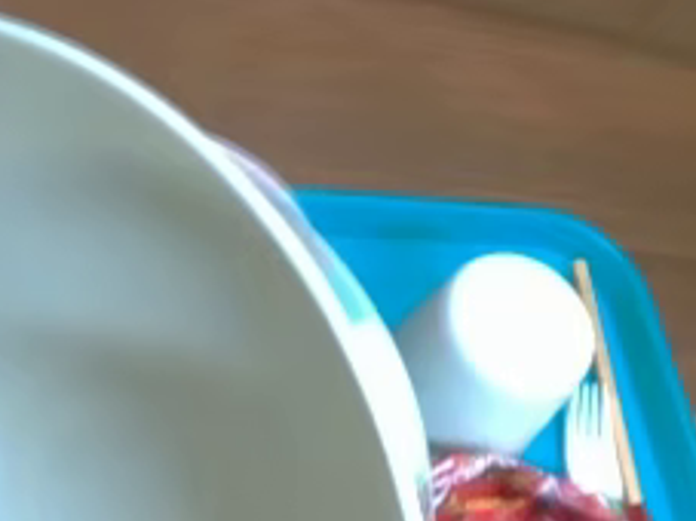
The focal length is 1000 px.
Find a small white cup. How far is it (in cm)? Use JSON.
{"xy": [498, 344], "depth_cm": 34.6}
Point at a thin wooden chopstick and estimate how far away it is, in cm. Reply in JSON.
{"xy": [633, 488], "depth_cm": 42.9}
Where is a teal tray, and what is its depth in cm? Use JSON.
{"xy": [403, 240], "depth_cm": 45.9}
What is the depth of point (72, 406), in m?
0.137
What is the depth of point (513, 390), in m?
0.347
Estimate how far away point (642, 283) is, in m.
0.485
